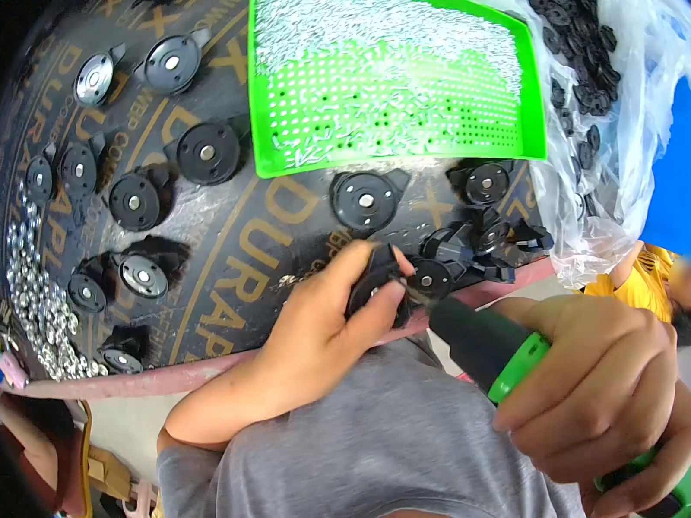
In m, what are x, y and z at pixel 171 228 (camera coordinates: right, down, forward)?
(-0.131, -0.022, 0.166)

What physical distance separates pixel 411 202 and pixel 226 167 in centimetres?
14.3

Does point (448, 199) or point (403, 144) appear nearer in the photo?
point (403, 144)

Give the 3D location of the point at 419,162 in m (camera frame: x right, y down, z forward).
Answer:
(0.058, -0.079, 0.198)

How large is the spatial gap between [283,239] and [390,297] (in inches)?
3.51

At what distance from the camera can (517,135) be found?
19.8 cm

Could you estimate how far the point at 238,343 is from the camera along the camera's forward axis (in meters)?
0.207

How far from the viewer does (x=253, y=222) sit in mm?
183

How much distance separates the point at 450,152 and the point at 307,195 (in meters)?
0.119

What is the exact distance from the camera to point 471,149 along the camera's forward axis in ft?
0.634

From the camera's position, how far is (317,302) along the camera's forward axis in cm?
14.8

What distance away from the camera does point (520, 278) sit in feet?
0.867

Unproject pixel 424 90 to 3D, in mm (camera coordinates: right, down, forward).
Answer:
(57, -129, 166)

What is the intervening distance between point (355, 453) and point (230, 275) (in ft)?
0.527

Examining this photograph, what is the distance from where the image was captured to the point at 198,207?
16.8cm

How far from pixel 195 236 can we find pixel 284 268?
0.073m

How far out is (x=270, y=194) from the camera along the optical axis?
18.0 centimetres

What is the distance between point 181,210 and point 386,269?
0.152 metres

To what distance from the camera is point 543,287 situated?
0.271 metres
